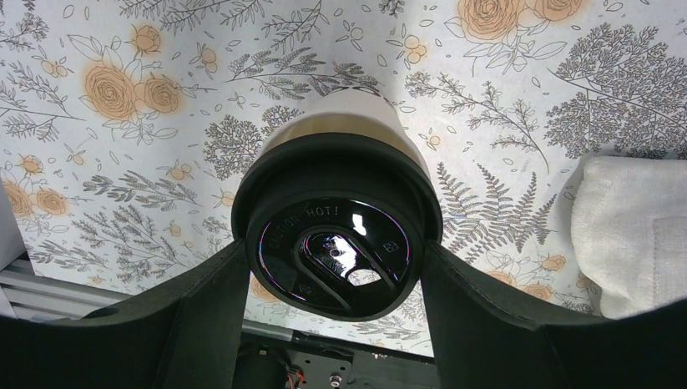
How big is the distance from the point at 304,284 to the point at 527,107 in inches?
8.09

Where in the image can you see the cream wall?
(349, 118)

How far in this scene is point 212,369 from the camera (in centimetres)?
10.0

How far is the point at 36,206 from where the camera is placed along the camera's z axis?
342 millimetres

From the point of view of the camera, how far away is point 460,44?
23.7cm

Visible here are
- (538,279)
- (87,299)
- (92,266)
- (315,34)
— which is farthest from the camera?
(87,299)

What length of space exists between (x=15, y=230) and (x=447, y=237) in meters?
0.452

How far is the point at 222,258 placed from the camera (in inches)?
4.63

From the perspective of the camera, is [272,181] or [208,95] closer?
[272,181]

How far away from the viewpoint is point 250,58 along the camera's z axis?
0.254 metres

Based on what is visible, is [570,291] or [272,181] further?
[570,291]

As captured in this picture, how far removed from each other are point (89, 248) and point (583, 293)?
1.588 ft

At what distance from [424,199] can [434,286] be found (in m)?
0.033

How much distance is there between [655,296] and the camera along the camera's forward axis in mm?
240

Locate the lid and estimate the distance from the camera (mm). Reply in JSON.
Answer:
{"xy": [335, 244], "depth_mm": 135}

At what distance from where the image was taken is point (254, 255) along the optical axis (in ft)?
0.451

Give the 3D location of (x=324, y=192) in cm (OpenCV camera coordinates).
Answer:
(-0.6, -0.1, 11.9)

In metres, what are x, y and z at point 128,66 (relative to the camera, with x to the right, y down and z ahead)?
(-0.160, -0.095, 0.265)

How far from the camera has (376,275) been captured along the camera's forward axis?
0.142 meters
